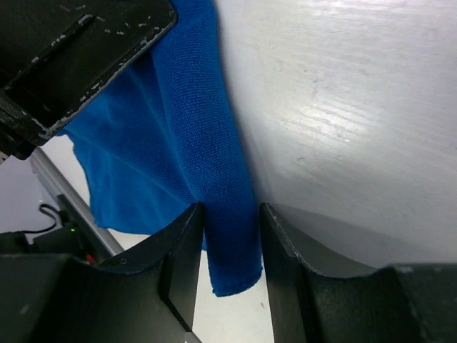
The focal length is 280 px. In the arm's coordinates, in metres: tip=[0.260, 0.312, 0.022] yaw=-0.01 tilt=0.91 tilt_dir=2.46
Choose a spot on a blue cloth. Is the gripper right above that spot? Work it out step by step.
Blue cloth: pixel (158, 149)
Going straight down, the gripper lands at: (231, 209)
Offset right in the picture ≈ -0.063 m
Offset up in the picture ≈ 0.020 m
Picture right, in the arm's axes = (cos(yaw), sin(yaw)) = (cos(-0.01), sin(-0.01)) = (1.000, -0.010)
Picture up, in the arm's axes = (-sin(yaw), cos(yaw)) = (0.010, 1.000)
Move = offset right · picture right + offset up · picture up = -0.063 · (1.000, -0.010) + 0.020 · (0.010, 1.000) = (-0.063, 0.021) m
Goal = tip + move = (0.260, 0.312) + (-0.063, 0.021) = (0.197, 0.333) m
Distance to move = √((-0.063)² + 0.021²) = 0.066 m
Lined up (within 0.02 m)? 0.066 ≥ 0.02, so no
